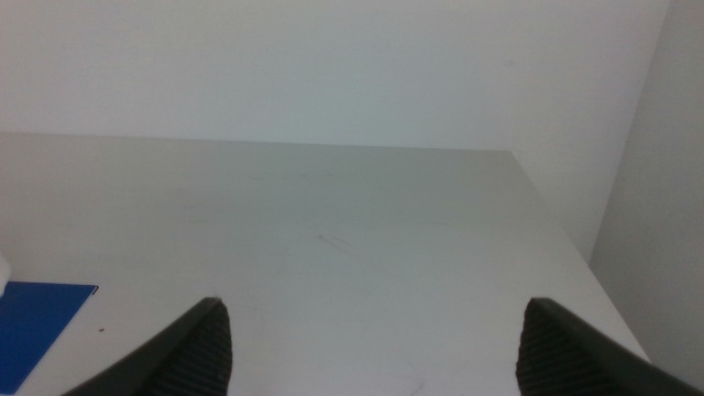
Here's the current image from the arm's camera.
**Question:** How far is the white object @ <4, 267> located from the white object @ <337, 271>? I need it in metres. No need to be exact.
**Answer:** 0.26

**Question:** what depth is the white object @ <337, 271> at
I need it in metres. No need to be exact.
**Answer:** 0.42

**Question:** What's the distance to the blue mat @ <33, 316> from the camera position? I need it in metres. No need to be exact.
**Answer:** 0.35

